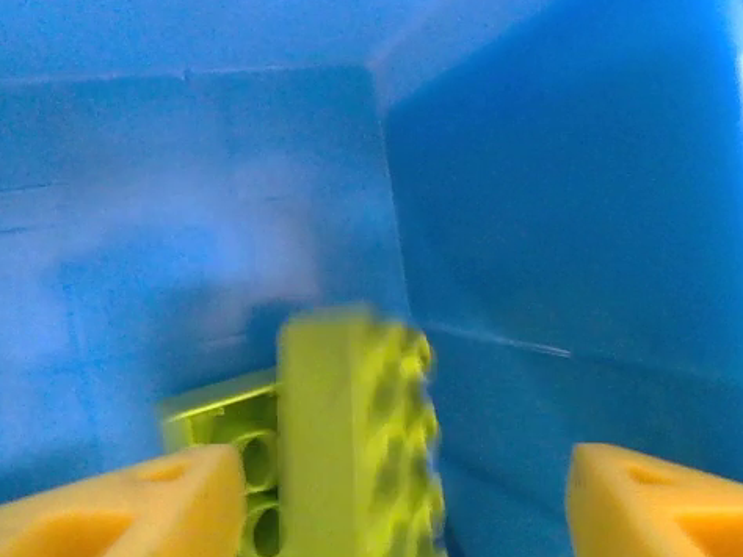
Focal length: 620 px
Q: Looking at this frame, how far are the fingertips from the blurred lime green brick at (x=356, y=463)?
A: about 25 mm
